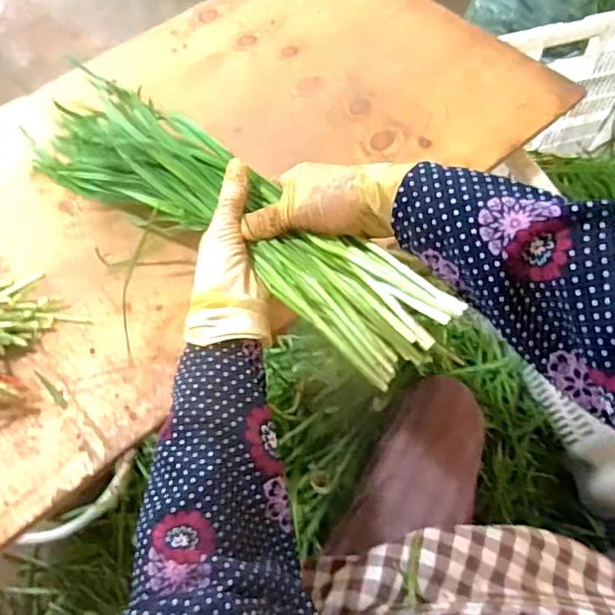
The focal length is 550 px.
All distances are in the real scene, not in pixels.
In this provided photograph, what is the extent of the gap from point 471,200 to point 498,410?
1.919 ft

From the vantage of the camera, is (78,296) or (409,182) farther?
(78,296)

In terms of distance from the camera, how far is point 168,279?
540mm

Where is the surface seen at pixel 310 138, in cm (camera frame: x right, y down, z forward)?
(0.0, -19.7, 64.5)

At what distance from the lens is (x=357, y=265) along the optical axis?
0.411 m

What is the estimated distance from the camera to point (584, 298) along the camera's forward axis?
1.083 ft

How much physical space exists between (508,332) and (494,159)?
35.5cm

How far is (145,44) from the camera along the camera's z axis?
701mm

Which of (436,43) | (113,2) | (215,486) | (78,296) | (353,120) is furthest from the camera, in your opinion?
(113,2)

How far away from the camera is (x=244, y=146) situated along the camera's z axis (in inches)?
24.72

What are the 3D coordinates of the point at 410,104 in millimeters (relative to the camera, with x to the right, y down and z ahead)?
(120, -246, 690)

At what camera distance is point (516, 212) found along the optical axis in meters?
0.334

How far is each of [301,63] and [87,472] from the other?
1.824 feet

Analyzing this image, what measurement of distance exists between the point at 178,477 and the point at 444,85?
0.584m

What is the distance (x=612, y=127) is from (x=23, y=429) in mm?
1145

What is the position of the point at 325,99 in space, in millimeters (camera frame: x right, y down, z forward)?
(18, -256, 682)

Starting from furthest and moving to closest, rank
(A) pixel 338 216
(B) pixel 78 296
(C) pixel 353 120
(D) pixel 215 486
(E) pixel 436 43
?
(E) pixel 436 43 → (C) pixel 353 120 → (B) pixel 78 296 → (A) pixel 338 216 → (D) pixel 215 486

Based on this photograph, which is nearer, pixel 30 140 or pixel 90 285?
pixel 90 285

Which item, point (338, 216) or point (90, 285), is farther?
point (90, 285)

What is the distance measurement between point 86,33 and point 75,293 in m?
1.493

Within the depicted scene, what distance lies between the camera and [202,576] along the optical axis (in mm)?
322

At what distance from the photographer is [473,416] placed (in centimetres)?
67.3

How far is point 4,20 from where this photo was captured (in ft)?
5.501
